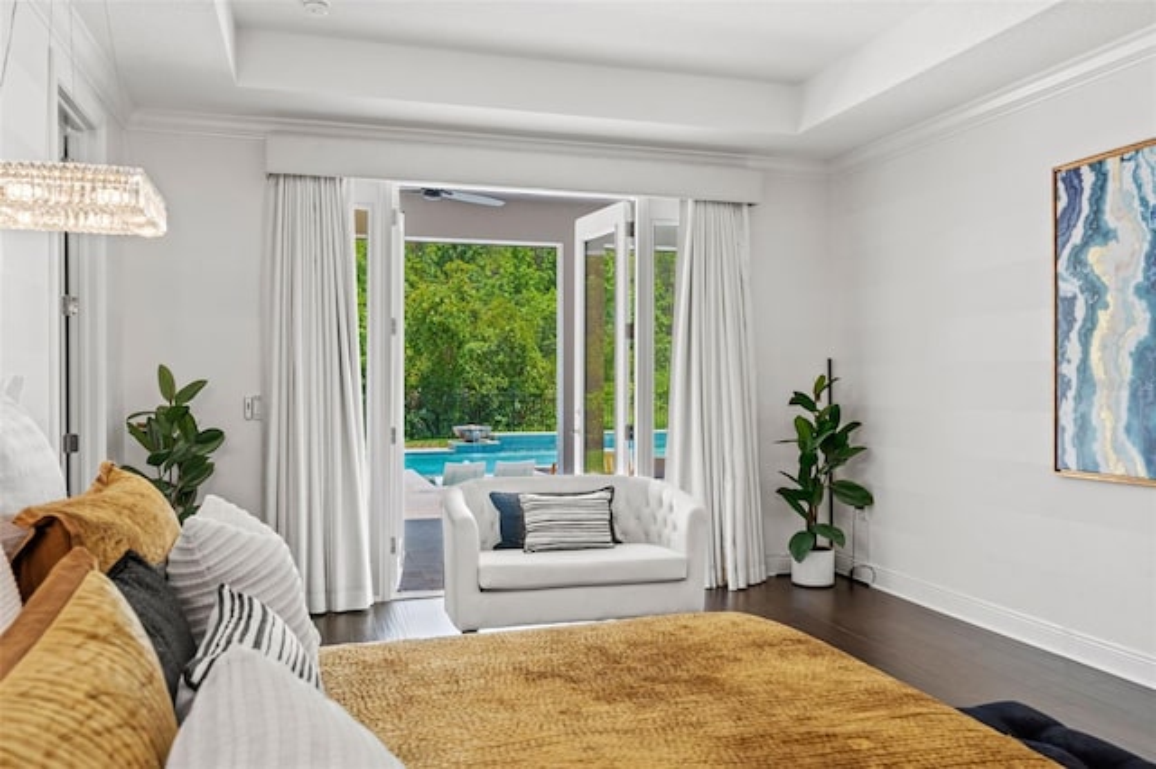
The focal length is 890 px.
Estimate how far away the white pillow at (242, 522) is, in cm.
221.3
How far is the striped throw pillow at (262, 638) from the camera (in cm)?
154.8
